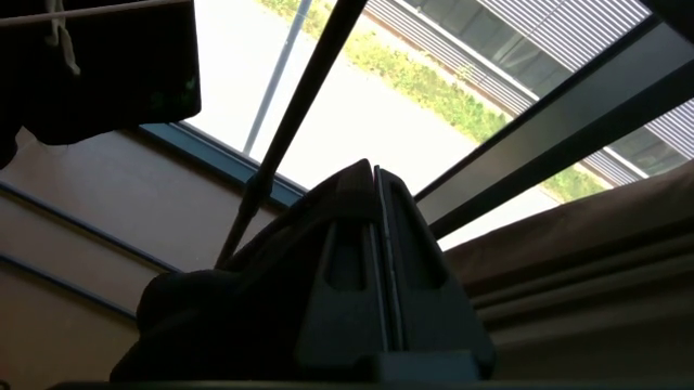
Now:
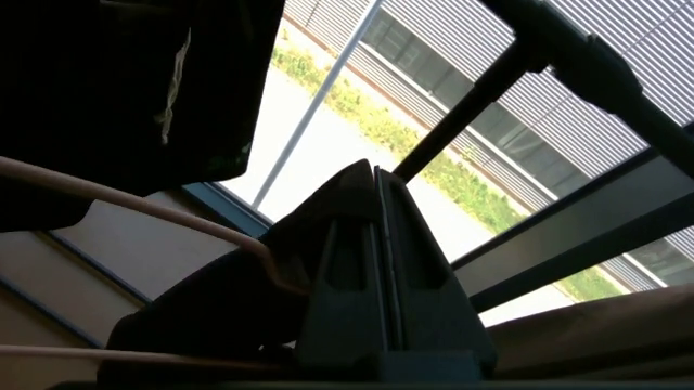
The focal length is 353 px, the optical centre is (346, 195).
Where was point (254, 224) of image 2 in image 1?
[247, 171]
